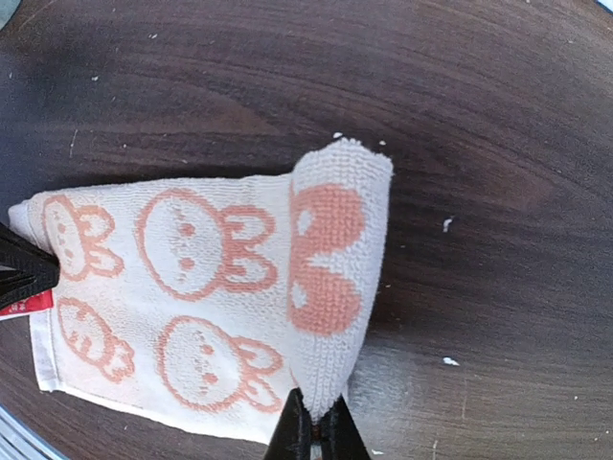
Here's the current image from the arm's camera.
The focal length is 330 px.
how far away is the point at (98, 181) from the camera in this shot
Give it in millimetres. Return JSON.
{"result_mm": 160}

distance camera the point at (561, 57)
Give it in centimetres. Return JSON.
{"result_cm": 13.9}

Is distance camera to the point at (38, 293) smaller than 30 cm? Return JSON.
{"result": true}

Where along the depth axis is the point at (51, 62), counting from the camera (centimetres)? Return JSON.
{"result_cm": 16.6}

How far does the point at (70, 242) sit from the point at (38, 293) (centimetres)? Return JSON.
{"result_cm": 4.4}

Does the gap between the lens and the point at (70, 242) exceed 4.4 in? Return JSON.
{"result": true}

